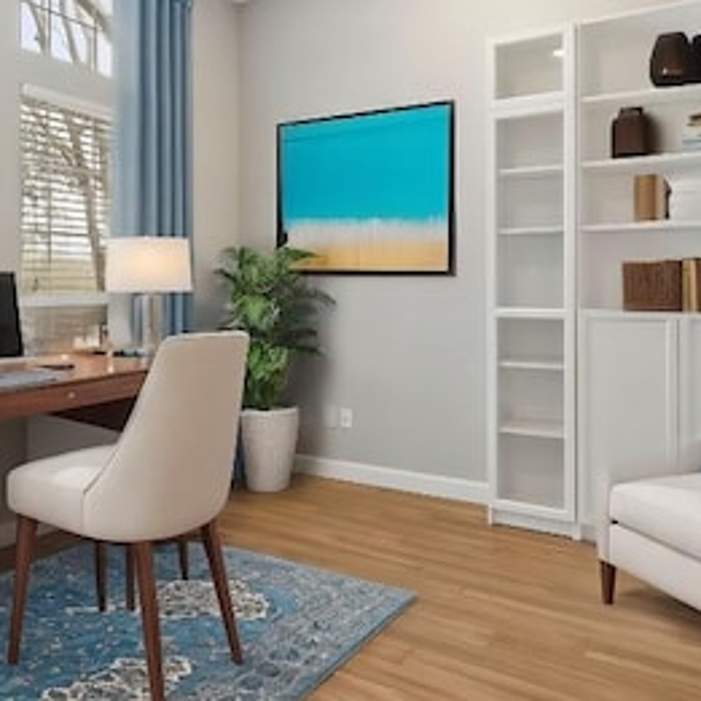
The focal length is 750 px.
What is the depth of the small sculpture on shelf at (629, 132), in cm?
318.4
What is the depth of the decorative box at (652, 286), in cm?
311.7
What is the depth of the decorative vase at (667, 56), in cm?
304.5
